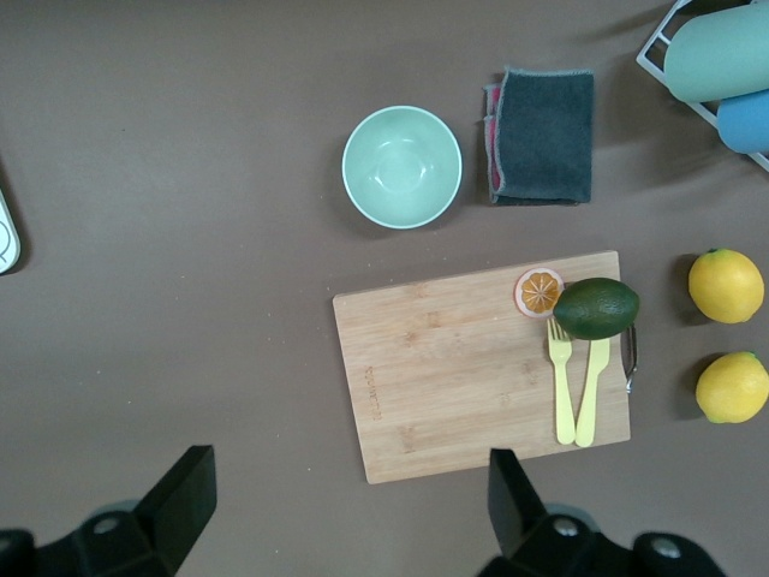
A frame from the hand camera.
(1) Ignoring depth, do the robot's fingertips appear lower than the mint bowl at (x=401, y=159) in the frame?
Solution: Yes.
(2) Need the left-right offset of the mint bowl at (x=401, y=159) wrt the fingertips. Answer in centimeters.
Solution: 3.0 centimeters to the right.
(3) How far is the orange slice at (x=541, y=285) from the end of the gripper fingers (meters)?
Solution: 0.412 meters.
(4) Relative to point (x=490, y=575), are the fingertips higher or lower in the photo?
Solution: Higher.
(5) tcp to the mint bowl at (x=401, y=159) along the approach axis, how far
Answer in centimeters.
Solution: 35.8 centimeters.
